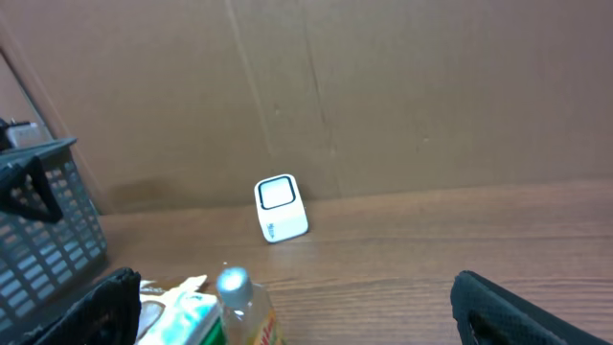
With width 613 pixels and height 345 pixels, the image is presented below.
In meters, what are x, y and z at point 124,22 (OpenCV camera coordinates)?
(-0.398, -0.332, 0.686)

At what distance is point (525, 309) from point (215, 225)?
0.727 meters

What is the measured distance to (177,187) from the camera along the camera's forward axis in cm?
85.8

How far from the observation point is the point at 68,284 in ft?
1.928

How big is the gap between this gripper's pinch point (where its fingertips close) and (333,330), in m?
0.356

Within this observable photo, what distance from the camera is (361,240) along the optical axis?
55.9cm

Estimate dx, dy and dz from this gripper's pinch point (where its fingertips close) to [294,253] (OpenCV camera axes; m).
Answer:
(-0.017, 0.116, 0.476)

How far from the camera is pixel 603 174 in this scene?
54.8 cm

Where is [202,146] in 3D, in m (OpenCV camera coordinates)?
(-0.251, -0.062, 0.771)

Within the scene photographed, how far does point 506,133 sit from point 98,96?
944 millimetres

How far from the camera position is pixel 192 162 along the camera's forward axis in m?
0.805

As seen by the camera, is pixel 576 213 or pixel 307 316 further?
pixel 576 213

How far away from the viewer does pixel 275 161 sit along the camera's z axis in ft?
2.395

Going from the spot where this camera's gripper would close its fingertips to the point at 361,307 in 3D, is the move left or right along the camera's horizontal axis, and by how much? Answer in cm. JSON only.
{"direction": "right", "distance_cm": 8.0}

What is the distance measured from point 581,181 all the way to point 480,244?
0.849 ft

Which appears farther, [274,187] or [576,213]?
[274,187]

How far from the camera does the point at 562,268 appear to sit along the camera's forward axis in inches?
15.85

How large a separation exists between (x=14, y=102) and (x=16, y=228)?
22.56 inches

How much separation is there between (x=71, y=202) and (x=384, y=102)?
64.2 cm

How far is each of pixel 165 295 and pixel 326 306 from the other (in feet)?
0.863

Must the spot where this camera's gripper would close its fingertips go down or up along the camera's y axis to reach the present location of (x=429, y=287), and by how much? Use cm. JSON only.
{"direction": "down", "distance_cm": 12.6}

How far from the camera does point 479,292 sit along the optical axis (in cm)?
8.1

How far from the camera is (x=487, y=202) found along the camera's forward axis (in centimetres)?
56.6

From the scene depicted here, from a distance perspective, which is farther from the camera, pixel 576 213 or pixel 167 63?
pixel 167 63

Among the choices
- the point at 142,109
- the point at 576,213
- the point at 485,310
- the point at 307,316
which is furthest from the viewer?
the point at 142,109

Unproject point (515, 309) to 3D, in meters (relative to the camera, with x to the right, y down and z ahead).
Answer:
(0.047, 0.031, 0.069)

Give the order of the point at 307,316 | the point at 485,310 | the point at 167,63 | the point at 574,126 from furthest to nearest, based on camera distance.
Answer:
the point at 167,63 > the point at 574,126 > the point at 307,316 > the point at 485,310
